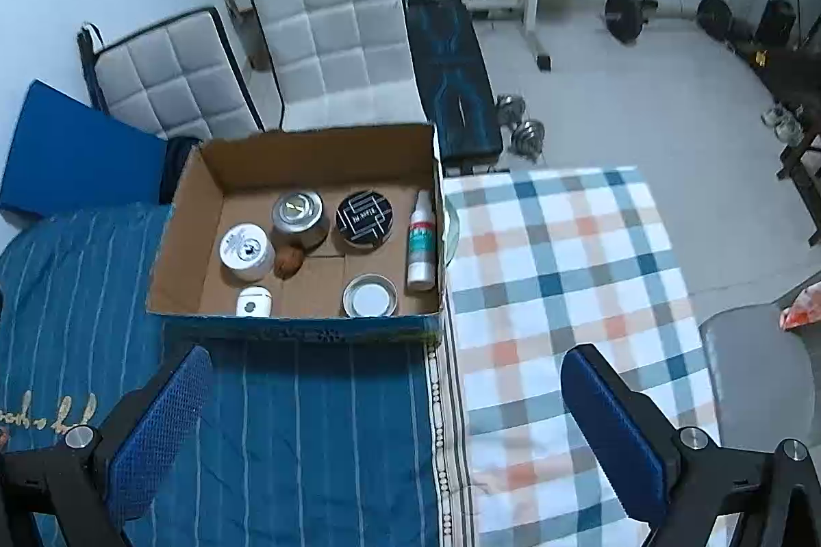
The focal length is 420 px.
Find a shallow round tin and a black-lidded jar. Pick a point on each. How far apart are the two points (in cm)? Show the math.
Shallow round tin: pixel (370, 296), depth: about 46.4 cm
Black-lidded jar: pixel (365, 218), depth: about 51.4 cm
Gap across the image: about 8.8 cm
Depth gap = 51.4 - 46.4 = 5.0 cm
Straight-line distance = sqrt(gap across the image^2 + depth gap^2) = sqrt(8.8^2 + 5.0^2) = 10.1 cm
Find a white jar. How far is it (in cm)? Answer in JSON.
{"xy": [246, 252], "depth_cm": 49.8}
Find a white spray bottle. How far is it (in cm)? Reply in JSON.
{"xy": [421, 248], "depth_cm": 48.0}
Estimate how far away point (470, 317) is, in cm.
46.3
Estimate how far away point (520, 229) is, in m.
0.515
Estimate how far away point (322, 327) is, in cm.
39.6
